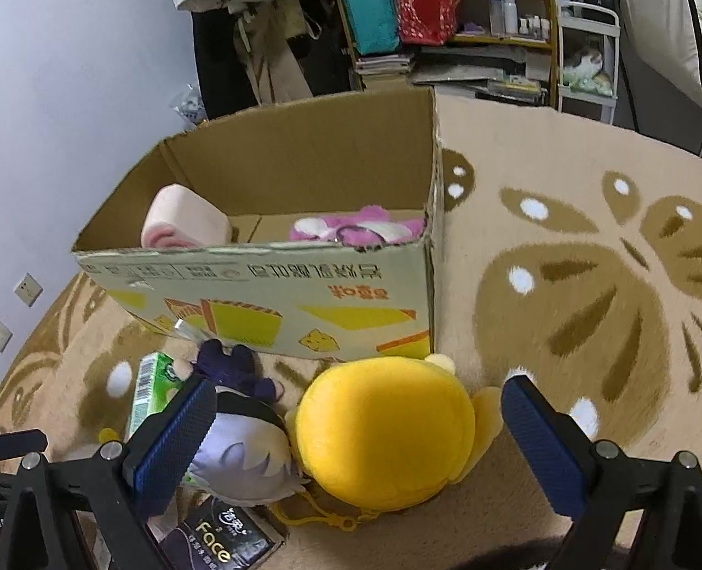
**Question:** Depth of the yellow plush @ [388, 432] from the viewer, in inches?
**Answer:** The yellow plush @ [388, 432] sits about 5.5 inches away.

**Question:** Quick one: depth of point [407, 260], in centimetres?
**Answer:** About 11.8 centimetres from the camera.

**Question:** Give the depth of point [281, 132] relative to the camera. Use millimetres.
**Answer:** It's roughly 237 millimetres from the lens.

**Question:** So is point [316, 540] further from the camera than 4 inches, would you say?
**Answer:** yes

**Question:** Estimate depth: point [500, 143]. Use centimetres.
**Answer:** Estimated at 33.4 centimetres.

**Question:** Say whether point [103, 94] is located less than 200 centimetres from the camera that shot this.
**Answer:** yes

